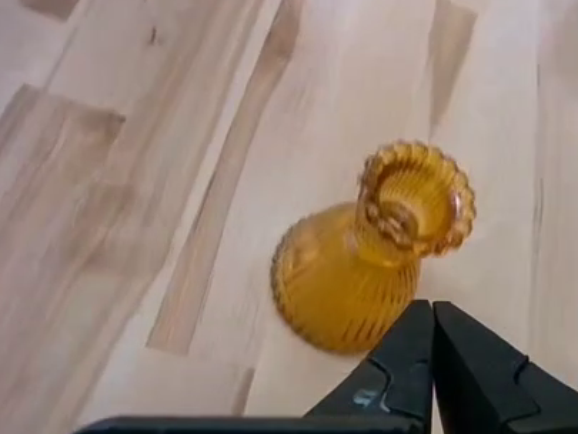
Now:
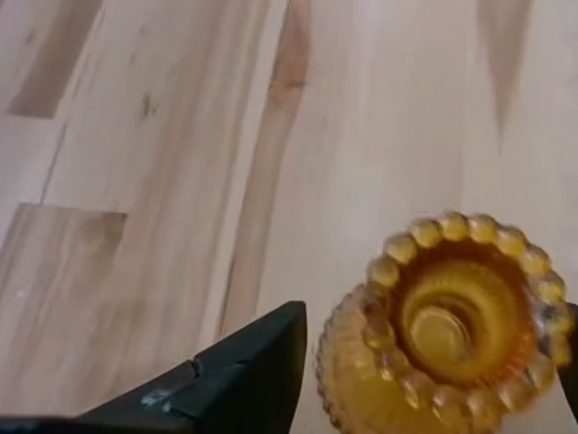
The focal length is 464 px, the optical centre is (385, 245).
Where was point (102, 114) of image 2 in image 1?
[111, 32]
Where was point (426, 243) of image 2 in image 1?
[399, 155]
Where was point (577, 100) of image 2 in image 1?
[487, 126]
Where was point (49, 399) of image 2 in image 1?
[35, 250]
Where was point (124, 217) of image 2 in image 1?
[122, 120]
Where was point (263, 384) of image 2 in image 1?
on the gripper
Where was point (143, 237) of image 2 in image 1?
[137, 140]
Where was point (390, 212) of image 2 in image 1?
[342, 169]
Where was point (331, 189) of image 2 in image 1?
[300, 141]
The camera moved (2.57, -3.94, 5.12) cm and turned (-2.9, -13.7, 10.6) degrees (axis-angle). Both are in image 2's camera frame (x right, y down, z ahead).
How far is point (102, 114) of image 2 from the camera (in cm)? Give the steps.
Match in image 1: (111, 32)
Lens distortion: small
Without the rotation = (111, 32) rotated by (2.9, 13.7, -10.6) degrees = (208, 68)
Disparity in x = 208 - 102 = 106 px
Pixels from centre = 208 - 385 = -177 px
Depth = (focal length · move right - pixels from centre · move ahead) / disparity = (464 · 2.57 - (-177) · 5.12) / 106 = (1192.48 - (-906.24)) / 106 = 2098.72 / 106 = 19.8 cm
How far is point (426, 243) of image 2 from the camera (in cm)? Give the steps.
Match in image 1: (399, 155)
Lens distortion: small
Without the rotation = (399, 155) rotated by (2.9, 13.7, -10.6) degrees = (493, 115)
Disparity in y = 115 - 243 = -128 px
Pixels from centre = 115 - 245 = -130 px
Depth = (focal length · move down - pixels from centre · move ahead) / disparity = (464 · (-3.94) - (-130) · 5.12) / (-128) = (-1828.16 - (-665.6)) / (-128) = -1162.56 / (-128) = 9.1 cm
